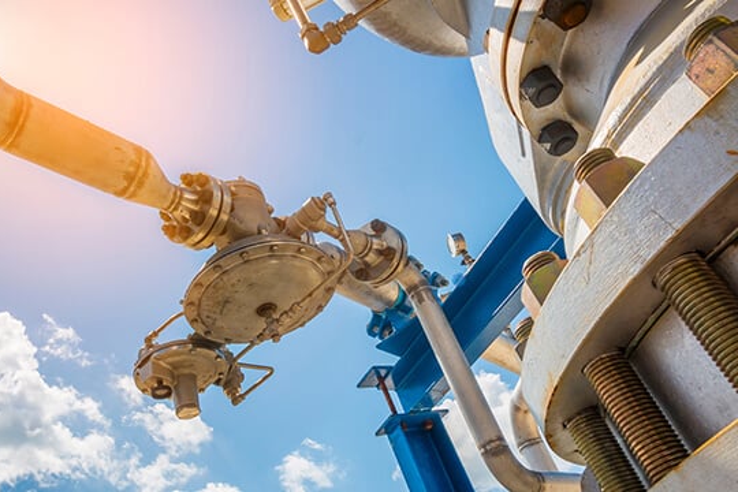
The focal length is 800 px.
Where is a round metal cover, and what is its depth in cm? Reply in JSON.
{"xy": [260, 289], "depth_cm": 188.2}
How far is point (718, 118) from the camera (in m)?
0.954
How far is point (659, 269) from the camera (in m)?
1.009
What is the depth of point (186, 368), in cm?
210.0
